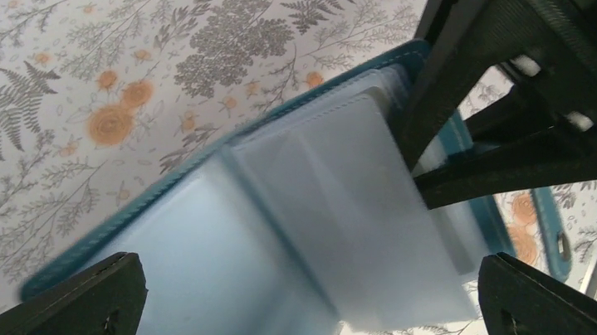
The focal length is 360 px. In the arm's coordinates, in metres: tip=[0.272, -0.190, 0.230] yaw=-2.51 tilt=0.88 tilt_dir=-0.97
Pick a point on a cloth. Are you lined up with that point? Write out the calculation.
Cloth: pixel (131, 46)
Where the gripper would land if lowered straight down: (307, 287)
Gap right in the image ≈ -0.191 m
Gap up in the image ≈ 0.260 m
Image right, in the arm's axes = (cos(yaw), sin(yaw)) = (cos(-2.51), sin(-2.51)) = (-0.807, -0.590)
Image up, in the arm's axes = (-sin(yaw), cos(yaw)) = (0.590, -0.807)
Move = gap right * image right + gap up * image up = -0.191 * (-0.807, -0.590) + 0.260 * (0.590, -0.807) = (0.308, -0.097) m
Target = tip + move = (0.272, -0.190) + (0.308, -0.097) = (0.580, -0.287) m
Distance to move = sqrt(0.308^2 + (-0.097)^2) = 0.323 m
Lined up (within 0.02 m)? 0.323 >= 0.02, so no
